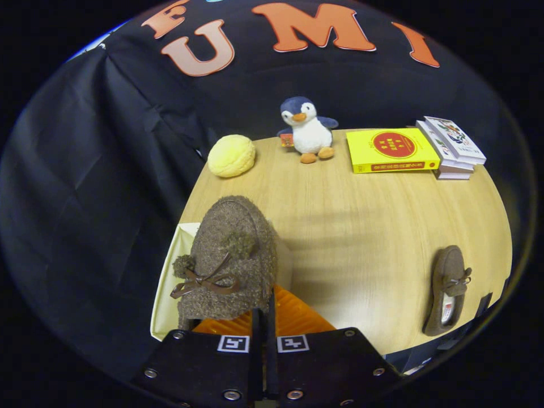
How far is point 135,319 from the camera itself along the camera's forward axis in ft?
1.722

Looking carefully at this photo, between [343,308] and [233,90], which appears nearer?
[343,308]

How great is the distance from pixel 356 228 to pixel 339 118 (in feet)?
1.703

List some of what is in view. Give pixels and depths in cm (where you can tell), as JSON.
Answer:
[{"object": "white storage box", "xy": [165, 294], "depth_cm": 25.6}, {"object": "fuzzy brown shoe", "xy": [229, 258]}, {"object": "table", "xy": [359, 226], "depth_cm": 39.7}]

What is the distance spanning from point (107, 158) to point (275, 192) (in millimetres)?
779

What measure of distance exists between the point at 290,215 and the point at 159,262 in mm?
761

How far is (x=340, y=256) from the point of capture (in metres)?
0.371

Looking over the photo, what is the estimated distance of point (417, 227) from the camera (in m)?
0.337

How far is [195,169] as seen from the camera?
1.038 m

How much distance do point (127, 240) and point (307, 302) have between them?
806mm

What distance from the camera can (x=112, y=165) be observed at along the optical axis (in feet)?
1.975

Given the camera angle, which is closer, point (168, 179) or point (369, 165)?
point (369, 165)

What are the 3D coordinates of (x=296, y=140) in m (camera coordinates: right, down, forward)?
(0.077, -0.225, 0.538)

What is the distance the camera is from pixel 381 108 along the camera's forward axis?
0.525 m

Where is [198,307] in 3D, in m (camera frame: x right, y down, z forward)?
(-0.048, 0.079, 0.099)

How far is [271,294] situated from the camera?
0.381 ft

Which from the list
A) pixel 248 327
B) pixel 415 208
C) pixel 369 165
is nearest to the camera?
pixel 248 327

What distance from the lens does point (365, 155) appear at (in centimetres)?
45.9
